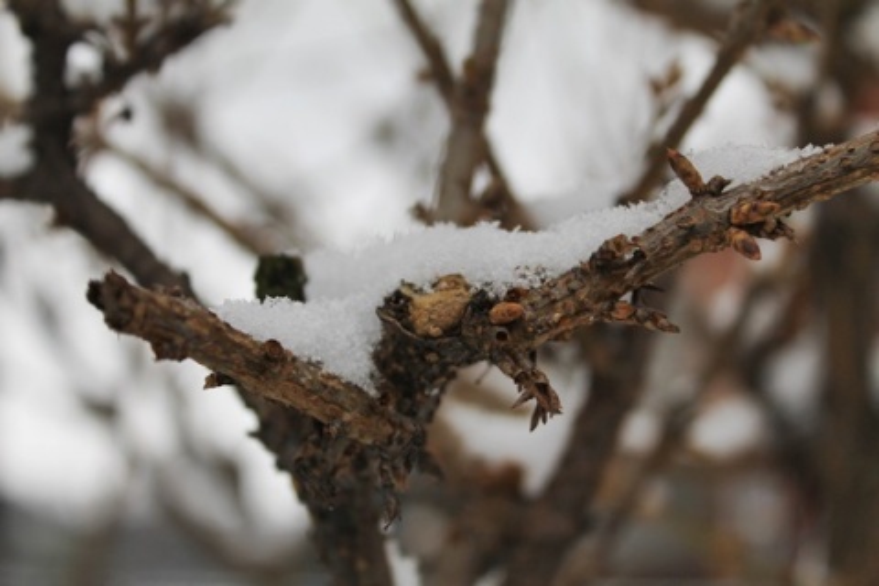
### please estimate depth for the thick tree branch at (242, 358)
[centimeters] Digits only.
22.7

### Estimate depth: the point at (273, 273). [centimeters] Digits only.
30.7

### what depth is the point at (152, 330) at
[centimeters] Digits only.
21.1

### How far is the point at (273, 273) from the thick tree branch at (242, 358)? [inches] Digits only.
3.2

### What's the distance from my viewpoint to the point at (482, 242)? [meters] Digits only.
0.268

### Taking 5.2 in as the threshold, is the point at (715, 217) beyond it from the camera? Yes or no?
yes

